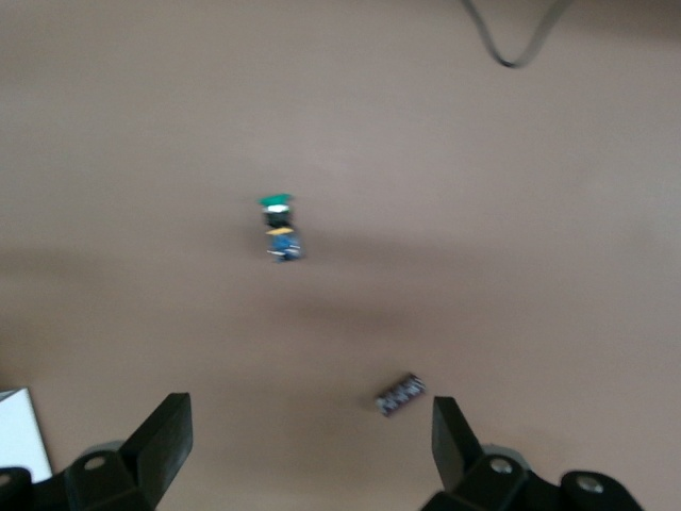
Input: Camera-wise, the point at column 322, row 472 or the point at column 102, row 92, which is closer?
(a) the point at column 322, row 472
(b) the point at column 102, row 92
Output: b
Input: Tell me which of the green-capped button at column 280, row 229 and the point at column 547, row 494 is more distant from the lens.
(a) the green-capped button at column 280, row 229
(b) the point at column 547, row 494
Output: a
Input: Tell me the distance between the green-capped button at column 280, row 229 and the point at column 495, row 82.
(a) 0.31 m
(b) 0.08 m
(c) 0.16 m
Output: a
